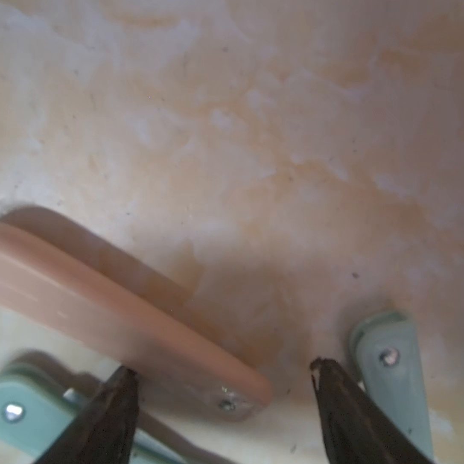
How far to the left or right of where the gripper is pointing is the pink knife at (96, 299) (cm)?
3.6 cm left
